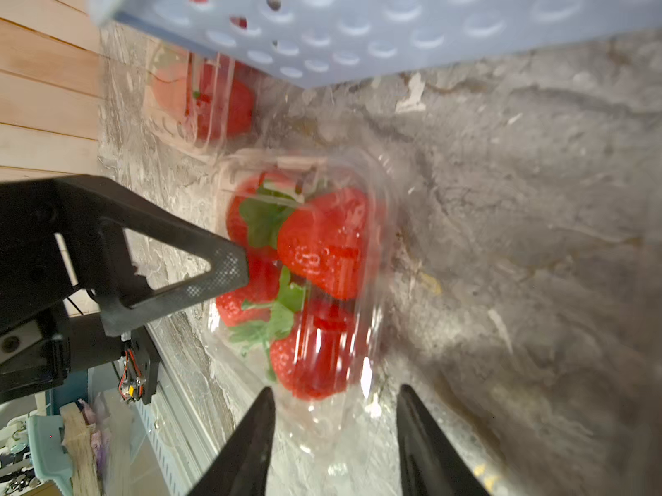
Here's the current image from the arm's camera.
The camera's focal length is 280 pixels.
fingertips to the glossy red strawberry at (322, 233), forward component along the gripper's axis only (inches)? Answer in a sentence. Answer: Depth-wise, along the approach, the glossy red strawberry at (322, 233) lies in front of the fingers by 1.0 inches.
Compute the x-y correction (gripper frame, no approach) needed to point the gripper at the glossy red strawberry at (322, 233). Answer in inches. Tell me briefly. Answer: Move 0.3 inches left and 1.9 inches up.
